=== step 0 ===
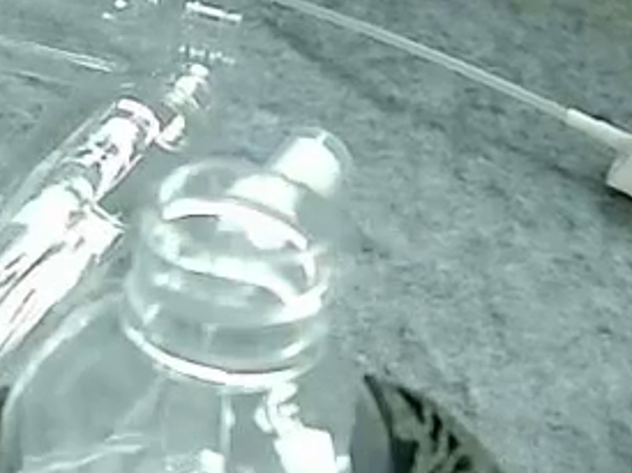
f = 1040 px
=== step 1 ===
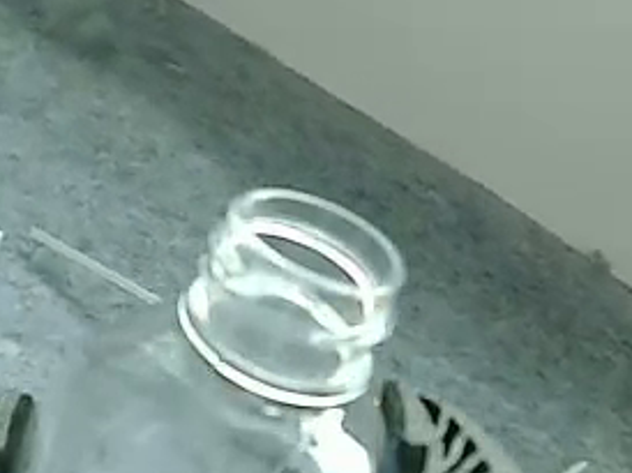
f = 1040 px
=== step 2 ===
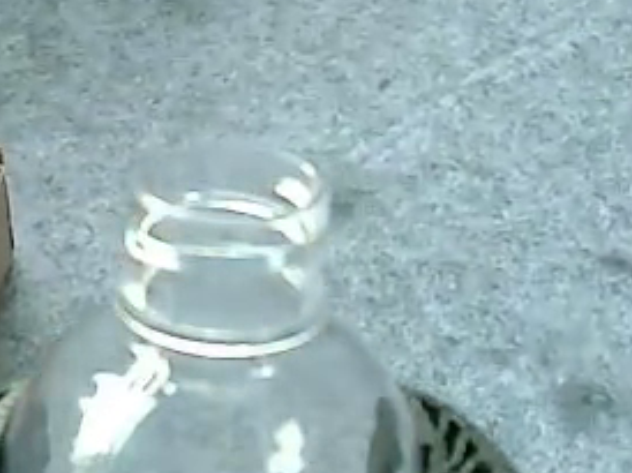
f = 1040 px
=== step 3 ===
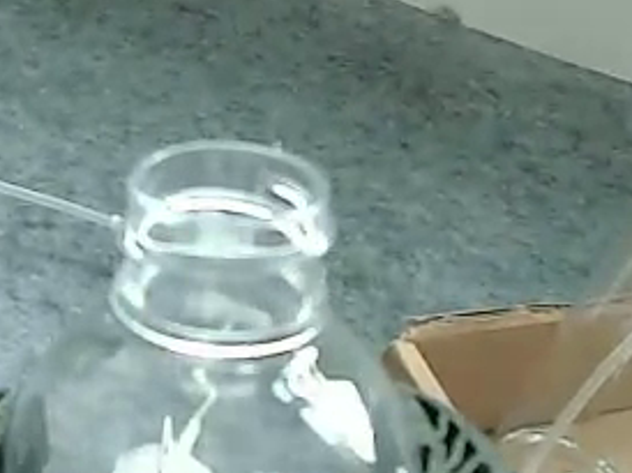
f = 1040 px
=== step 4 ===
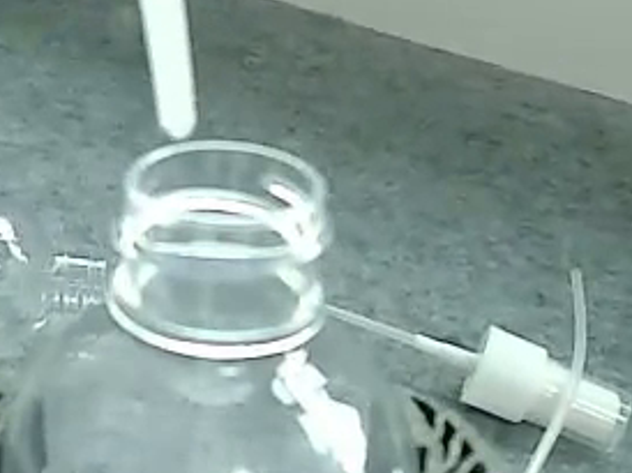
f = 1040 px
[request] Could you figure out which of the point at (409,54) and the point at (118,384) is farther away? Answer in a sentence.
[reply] Ranking the point at (409,54) and the point at (118,384) by depth, the farther comes out as the point at (409,54).
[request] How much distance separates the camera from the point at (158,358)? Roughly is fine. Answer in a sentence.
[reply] The picture puts the point at (158,358) at a depth of 9 centimeters.
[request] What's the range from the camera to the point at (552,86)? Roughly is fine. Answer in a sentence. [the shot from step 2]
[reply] The depth of the point at (552,86) is 37 centimeters.
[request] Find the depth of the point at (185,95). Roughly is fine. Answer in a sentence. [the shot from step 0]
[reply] The picture puts the point at (185,95) at a depth of 28 centimeters.
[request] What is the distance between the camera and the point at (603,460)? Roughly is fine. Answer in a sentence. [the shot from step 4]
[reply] The estimated depth of the point at (603,460) from the camera is 30 centimeters.
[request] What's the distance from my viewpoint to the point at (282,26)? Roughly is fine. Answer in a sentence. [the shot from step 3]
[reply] The depth of the point at (282,26) is 40 centimeters.
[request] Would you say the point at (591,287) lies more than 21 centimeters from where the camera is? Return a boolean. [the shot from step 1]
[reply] true
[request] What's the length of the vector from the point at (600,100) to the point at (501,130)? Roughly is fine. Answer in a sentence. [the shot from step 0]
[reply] From the point at (600,100) to the point at (501,130) it is 4 centimeters.
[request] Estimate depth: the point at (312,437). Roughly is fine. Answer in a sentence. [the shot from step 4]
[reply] The range from the camera to the point at (312,437) is 9 centimeters.
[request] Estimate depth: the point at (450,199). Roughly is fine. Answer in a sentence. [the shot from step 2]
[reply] The point at (450,199) is at a depth of 33 centimeters.
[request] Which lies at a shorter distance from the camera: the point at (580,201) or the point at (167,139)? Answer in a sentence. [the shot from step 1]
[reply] In the comparison between the point at (580,201) and the point at (167,139), the closer to the camera is the point at (167,139).
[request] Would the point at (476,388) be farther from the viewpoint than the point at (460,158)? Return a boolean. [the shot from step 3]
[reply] false
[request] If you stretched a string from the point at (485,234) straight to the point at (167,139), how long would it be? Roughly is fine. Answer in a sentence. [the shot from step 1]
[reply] The direct distance between the point at (485,234) and the point at (167,139) works out to 14 centimeters.
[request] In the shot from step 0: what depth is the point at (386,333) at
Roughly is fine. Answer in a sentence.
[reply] The distance between the lens and the point at (386,333) is 24 centimeters.
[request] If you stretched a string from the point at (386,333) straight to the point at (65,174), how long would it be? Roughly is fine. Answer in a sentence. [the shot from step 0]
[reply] The straight-line distance between the point at (386,333) and the point at (65,174) is 9 centimeters.
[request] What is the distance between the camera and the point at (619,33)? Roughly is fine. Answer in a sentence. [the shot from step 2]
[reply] The z-distance from the camera to the point at (619,33) is 40 centimeters.
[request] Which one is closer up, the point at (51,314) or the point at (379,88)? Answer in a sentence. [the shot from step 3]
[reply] Of the point at (51,314) and the point at (379,88), nearest the camera position is the point at (51,314).
